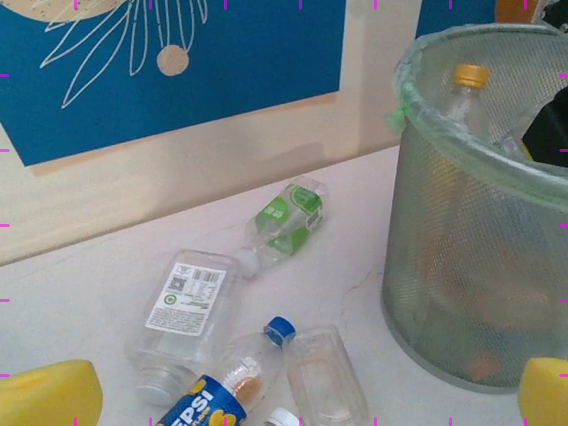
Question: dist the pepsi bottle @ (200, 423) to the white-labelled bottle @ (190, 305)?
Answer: 12.7 cm

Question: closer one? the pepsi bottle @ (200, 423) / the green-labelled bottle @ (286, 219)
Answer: the pepsi bottle

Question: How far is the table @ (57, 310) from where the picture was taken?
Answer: 49.9 cm

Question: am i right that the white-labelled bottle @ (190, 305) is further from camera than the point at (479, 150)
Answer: yes

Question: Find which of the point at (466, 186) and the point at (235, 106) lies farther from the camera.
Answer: the point at (235, 106)

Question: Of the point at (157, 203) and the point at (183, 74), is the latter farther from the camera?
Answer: no

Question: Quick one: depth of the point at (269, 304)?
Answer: 50.0 cm

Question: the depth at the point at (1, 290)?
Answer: 52.1 cm

